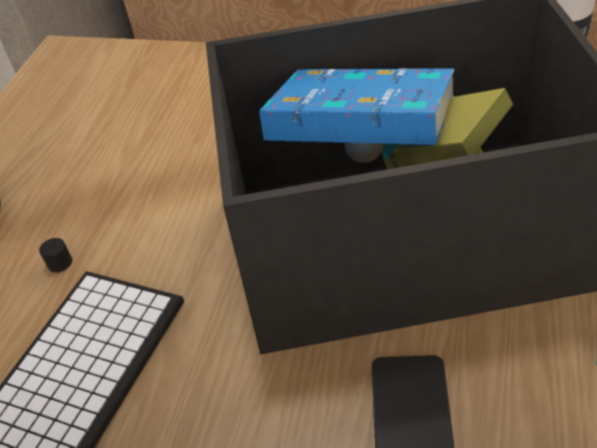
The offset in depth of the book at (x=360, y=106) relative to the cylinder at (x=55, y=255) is -6.6 inches.
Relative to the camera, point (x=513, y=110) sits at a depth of 36.2 inches.
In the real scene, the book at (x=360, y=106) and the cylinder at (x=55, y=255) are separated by 16.2 inches, point to point.
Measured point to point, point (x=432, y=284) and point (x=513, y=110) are 12.0 inches apart.
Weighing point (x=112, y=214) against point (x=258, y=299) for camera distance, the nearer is point (x=258, y=299).
